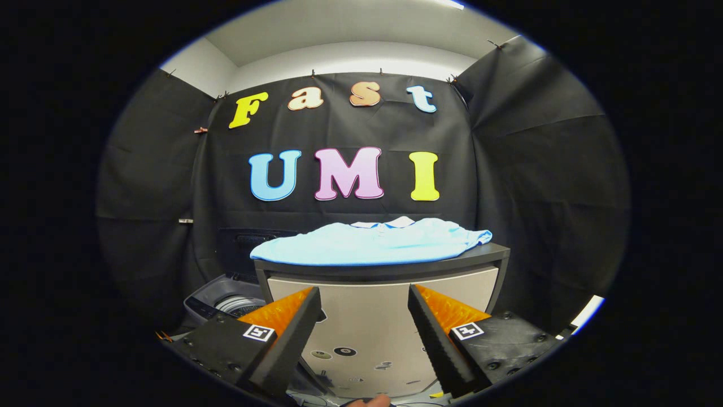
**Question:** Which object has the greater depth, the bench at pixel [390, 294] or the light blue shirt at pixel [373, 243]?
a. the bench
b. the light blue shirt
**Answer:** b

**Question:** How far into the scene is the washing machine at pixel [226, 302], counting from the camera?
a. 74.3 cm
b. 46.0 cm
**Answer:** b

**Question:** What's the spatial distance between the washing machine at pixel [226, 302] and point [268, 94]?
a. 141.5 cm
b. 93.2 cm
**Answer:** a

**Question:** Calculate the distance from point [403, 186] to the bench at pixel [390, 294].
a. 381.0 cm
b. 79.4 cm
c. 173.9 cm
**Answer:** b

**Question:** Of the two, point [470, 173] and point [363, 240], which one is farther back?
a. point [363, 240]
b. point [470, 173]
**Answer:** b

